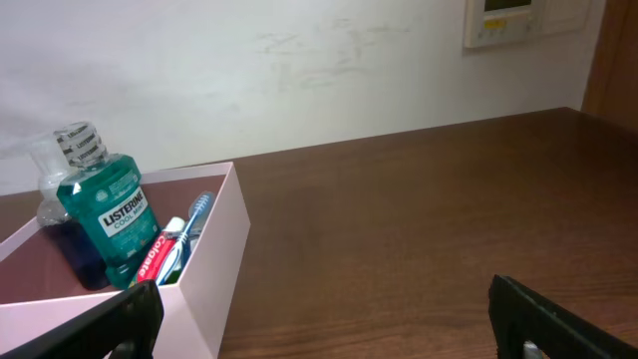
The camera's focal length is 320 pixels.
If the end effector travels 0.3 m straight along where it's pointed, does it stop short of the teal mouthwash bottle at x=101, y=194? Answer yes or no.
No
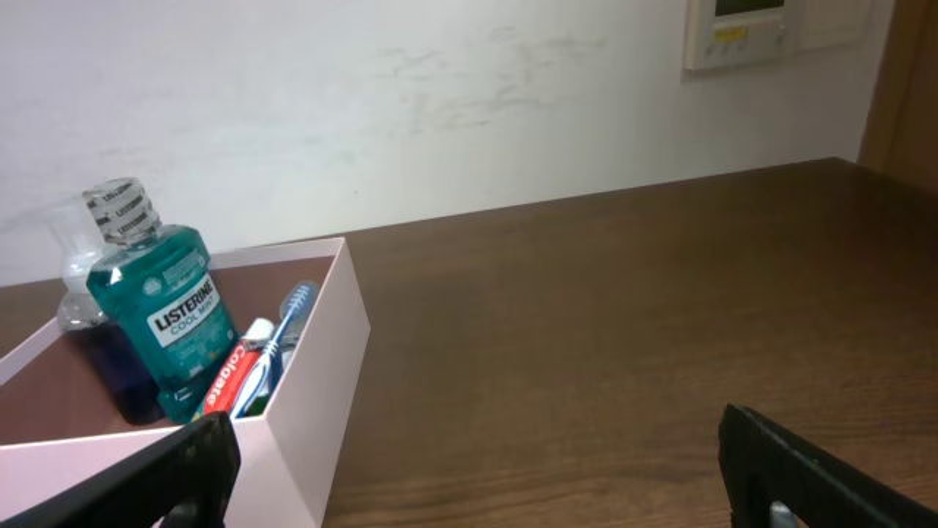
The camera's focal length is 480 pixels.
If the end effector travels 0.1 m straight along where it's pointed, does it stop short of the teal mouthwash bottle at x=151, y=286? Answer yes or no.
Yes
